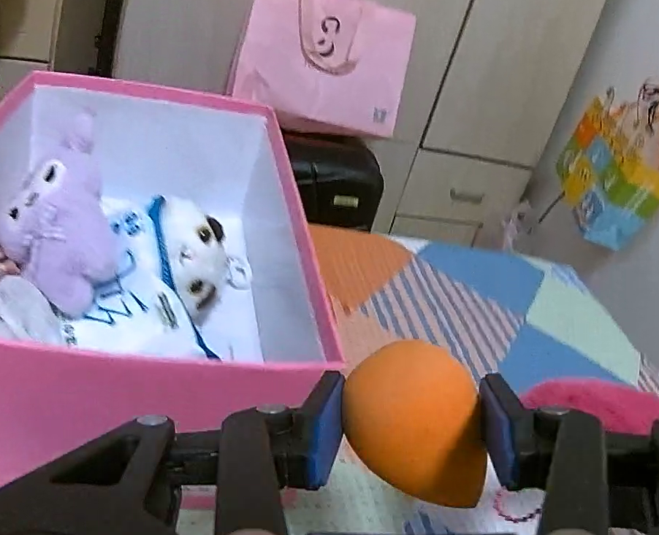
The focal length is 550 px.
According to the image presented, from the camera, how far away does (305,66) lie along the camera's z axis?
956 mm

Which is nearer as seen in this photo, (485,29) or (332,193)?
(332,193)

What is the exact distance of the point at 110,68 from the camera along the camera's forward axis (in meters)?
1.02

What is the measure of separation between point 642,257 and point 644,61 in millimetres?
451

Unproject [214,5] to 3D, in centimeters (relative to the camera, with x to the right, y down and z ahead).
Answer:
(-23.9, -50.6, 96.2)

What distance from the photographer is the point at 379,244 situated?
0.52 m

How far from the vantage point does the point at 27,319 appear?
0.808 ft

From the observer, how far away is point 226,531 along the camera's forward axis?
6.6cm

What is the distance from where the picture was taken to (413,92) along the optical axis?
1.17 meters

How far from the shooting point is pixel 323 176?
0.98 metres

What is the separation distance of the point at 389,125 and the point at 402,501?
83.5cm

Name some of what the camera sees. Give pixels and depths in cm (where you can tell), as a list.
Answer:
- white plush [176, 276]
- orange sponge [413, 422]: 13.1 cm
- pink box [103, 385]: 18.5 cm
- purple plush [52, 225]: 25.9 cm

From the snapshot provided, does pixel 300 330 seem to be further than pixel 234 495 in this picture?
Yes

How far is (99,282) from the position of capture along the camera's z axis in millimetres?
271

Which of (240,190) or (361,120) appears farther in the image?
(361,120)

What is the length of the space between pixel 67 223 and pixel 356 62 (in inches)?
32.36

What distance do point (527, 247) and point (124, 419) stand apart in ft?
4.29

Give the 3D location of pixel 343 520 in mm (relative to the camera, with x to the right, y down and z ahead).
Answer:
(4, 135, 269)
